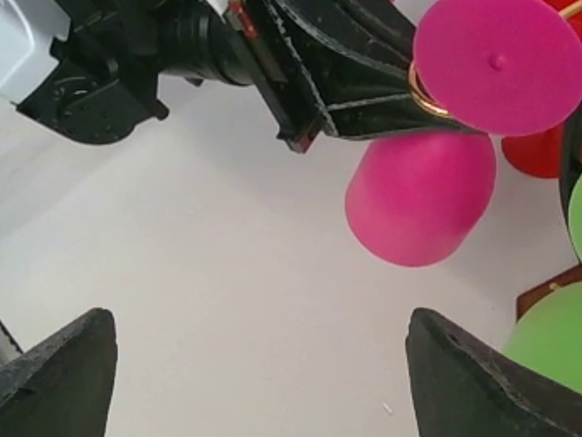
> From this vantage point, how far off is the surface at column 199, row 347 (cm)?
52.0
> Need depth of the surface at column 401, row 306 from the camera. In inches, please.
20.3
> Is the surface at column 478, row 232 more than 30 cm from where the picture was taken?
Yes
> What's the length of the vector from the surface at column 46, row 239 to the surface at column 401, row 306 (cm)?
32.9
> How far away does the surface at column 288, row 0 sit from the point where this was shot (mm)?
291
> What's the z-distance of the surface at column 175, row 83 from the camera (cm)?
69.1
